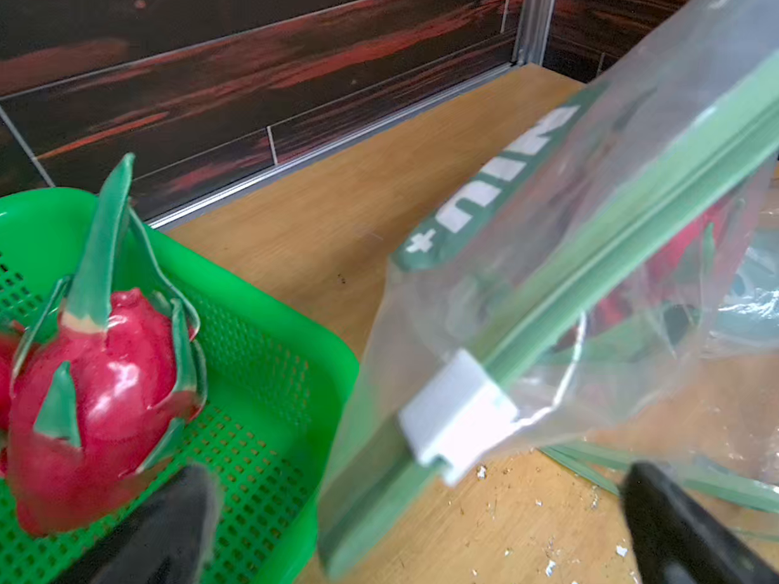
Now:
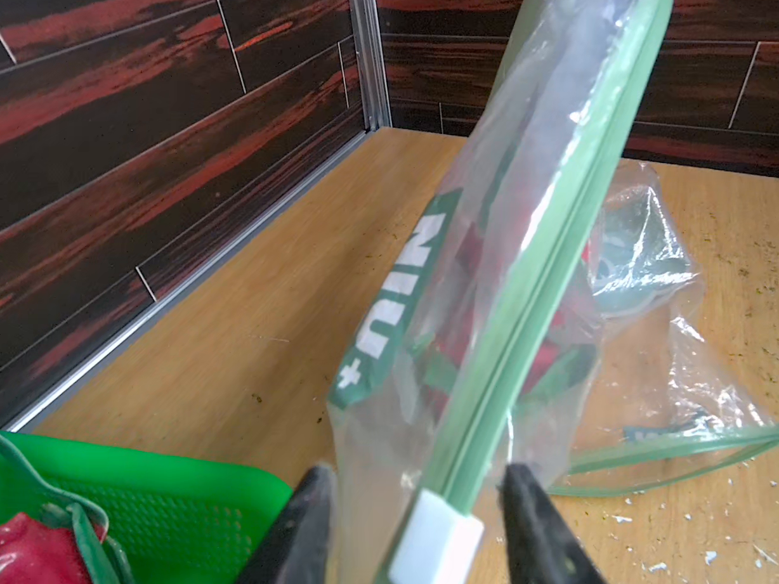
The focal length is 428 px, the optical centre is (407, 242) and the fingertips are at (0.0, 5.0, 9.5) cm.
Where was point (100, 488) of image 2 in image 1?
[199, 296]
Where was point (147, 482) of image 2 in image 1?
[237, 306]
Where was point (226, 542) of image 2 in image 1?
[288, 387]
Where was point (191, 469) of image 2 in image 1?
[276, 310]
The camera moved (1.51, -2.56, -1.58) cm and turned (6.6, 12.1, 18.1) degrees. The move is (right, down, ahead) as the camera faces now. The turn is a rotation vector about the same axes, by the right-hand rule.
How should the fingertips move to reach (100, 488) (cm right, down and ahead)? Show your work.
Same point in image 1: (199, 296)
Lens distortion: small, but non-square pixels can throw off triangulation
Depth by eye ≈ 26.1 cm
Right of the camera ≈ -18.9 cm
Down from the camera ≈ 14.1 cm
From the fingertips = (right, down, depth) - fingertips = (-18.9, 14.1, 26.1) - (0.0, 5.0, 9.5) = (-18.9, 9.1, 16.6) cm
Between the fingers? no
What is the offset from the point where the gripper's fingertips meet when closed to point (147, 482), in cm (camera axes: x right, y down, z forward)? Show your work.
Same point in image 1: (237, 306)
Lens distortion: small, but non-square pixels can throw off triangulation
Depth by eye ≈ 25.4 cm
Right of the camera ≈ -15.6 cm
Down from the camera ≈ 13.4 cm
From the fingertips = (right, down, depth) - fingertips = (-15.6, 13.4, 25.4) - (0.0, 5.0, 9.5) = (-15.6, 8.4, 15.9) cm
Between the fingers? no
